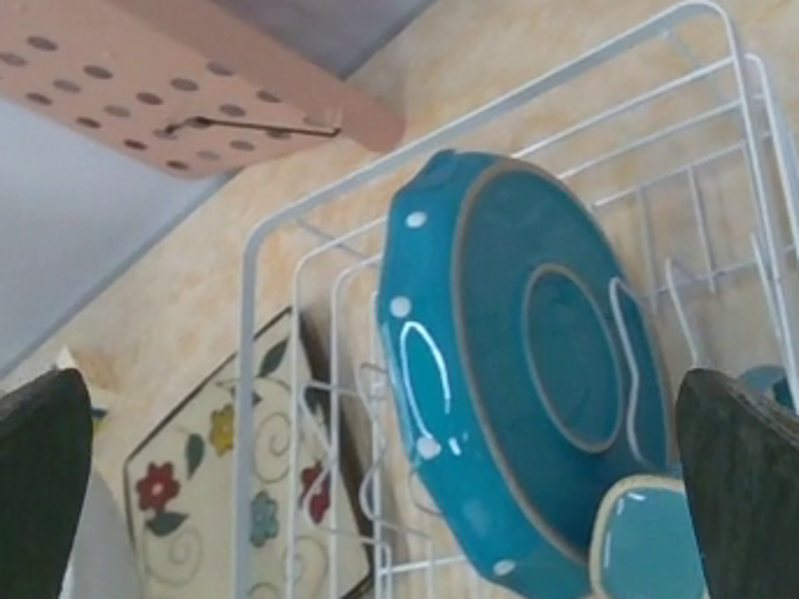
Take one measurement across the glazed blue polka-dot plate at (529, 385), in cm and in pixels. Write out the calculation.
Real size: about 16.4 cm
Opposite edges: (445, 153), (586, 563)
Apparent size = sqrt((586 - 445)^2 + (563 - 153)^2) = 434 px
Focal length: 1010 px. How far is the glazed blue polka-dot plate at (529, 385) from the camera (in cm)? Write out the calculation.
Depth = focal length * real size / apparent size = 1010 * 16.4 / 434 = 38.2 cm
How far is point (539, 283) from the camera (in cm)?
40.4
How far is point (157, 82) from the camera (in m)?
0.70
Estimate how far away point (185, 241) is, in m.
0.86
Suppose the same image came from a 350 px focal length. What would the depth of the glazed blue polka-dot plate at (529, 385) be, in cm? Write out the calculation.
Depth = focal length * real size / apparent size = 350 * 16.4 / 434 = 13.2 cm
